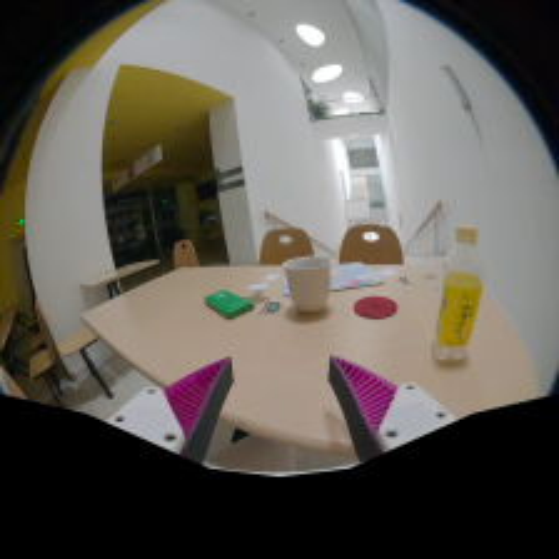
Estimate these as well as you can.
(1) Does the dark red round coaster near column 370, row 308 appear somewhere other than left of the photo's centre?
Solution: Yes
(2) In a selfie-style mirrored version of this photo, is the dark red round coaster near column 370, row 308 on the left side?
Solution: Yes
